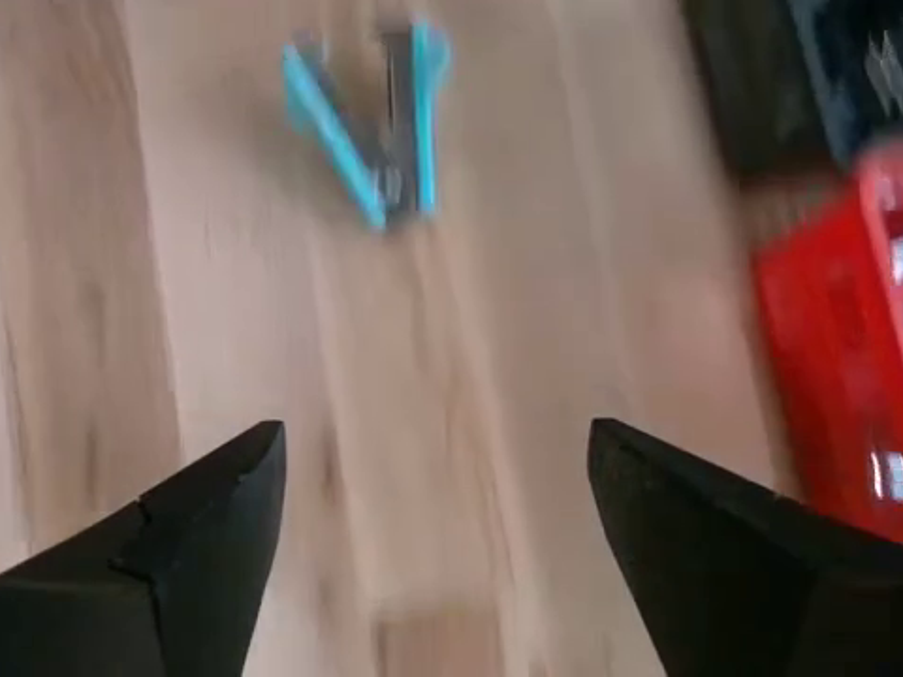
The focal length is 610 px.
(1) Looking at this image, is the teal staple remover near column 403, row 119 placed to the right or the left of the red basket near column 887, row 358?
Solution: left
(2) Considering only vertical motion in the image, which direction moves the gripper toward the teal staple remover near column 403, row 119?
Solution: up
